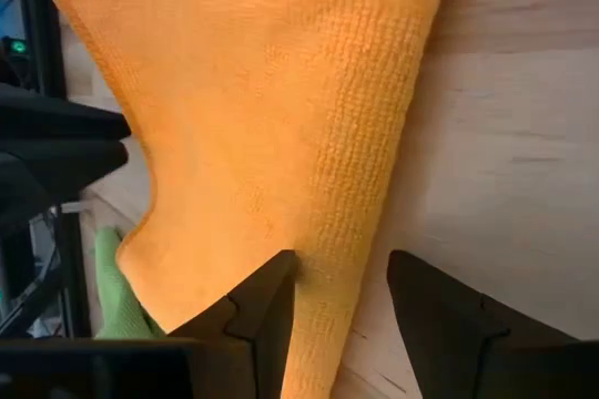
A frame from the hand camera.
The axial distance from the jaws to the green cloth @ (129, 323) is 11.4 cm.
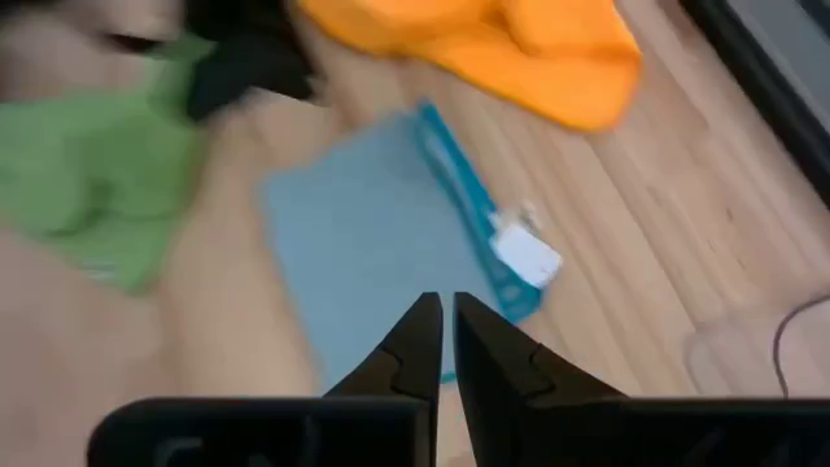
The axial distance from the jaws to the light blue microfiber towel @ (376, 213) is 24.6 cm.
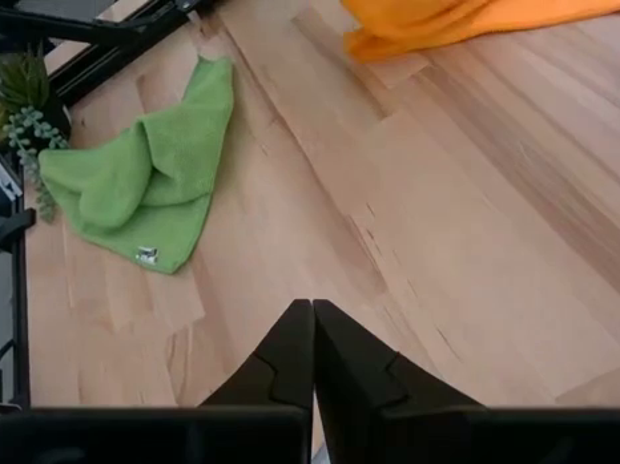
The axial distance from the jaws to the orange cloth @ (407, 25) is 32.2 cm.
